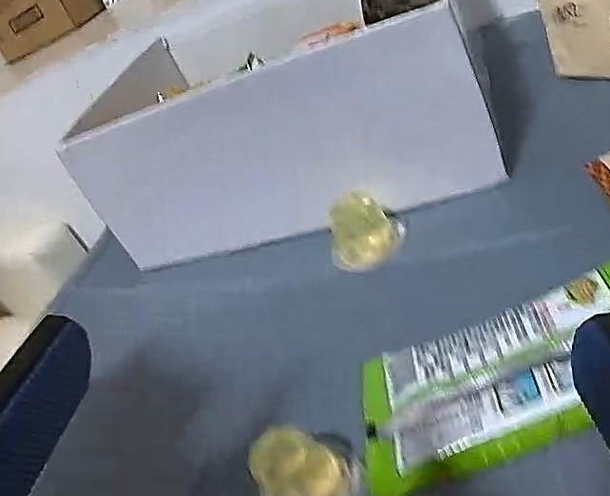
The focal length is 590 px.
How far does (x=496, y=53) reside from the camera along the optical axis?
0.462 m

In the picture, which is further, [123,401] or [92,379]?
[92,379]

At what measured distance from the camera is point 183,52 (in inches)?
21.18

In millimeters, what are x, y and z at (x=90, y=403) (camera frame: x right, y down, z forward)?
(-136, 103, 350)

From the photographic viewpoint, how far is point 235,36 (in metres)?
0.515

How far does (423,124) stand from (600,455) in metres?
0.202

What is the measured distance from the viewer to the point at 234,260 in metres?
0.407

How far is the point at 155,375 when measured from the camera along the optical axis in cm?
34.8

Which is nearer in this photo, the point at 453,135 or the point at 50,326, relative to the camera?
the point at 50,326

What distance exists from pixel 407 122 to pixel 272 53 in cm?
24.1

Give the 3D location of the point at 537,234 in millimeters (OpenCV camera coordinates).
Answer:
(124, -5, 297)

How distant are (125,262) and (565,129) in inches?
13.84

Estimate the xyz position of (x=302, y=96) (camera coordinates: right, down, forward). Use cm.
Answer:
(-0.2, -8.5, 32.0)

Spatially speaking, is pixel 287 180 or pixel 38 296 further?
pixel 38 296

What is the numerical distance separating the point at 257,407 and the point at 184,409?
0.047 meters

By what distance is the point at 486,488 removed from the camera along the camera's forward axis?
21.0cm

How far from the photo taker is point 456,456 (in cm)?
21.4

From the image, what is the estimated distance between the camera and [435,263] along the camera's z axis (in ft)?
1.041

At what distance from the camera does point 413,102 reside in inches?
12.25

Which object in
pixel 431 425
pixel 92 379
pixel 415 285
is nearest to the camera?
pixel 431 425

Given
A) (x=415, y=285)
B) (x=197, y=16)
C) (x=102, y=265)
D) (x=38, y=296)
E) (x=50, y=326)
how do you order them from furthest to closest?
(x=38, y=296)
(x=197, y=16)
(x=102, y=265)
(x=415, y=285)
(x=50, y=326)

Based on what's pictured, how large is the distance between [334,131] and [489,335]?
0.499 feet

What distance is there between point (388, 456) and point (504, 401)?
0.053m
